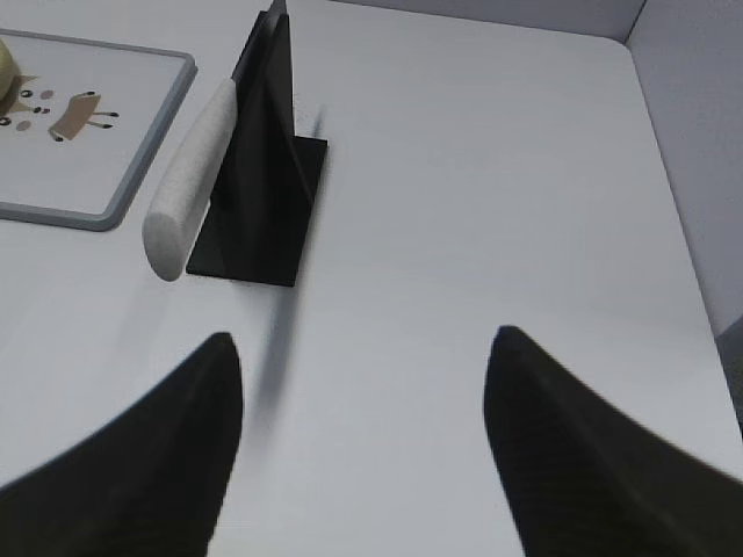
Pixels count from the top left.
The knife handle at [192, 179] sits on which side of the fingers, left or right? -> My answer: left.
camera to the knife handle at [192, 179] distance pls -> 269 mm or so.
